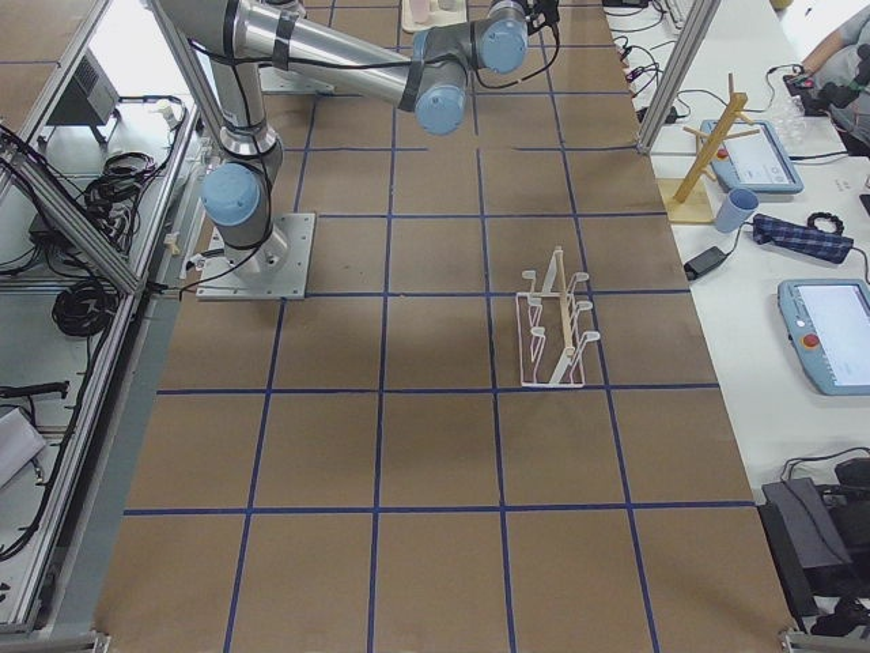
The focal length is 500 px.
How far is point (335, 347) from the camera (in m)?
1.114
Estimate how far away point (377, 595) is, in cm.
87.6
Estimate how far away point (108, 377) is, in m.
1.808
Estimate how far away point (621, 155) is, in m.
1.396
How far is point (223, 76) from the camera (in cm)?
92.3
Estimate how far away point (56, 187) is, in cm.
154.9
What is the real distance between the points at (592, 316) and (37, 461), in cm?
178.1
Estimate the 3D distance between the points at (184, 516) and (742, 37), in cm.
226.8
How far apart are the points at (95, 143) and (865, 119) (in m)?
3.160
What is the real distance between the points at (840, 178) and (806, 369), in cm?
68.8
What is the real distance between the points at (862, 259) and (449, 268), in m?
1.089
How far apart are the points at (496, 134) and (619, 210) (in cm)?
41.6
